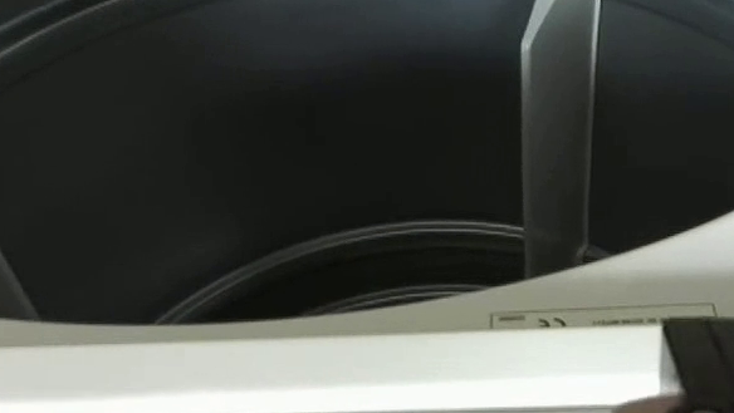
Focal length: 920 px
Operator: Say the depth of the open drum at (326, 113). Measure in cm. No need to be exact. Just the number.
Robot: 86
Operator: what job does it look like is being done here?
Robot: it's hard to be sure from one photo, but it may be opening, closing or checking a machine that looks like a washer or dryer.
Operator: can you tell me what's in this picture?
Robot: it's a close view into a dark, rounded drum with a raised grey fin inside, behind a pale rim with a printed label and a white bar across the bottom.
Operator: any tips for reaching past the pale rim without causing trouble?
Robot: go in slowly through the opening and keep clear of the rim and the raised fin so nothing gets bumped or scraped.
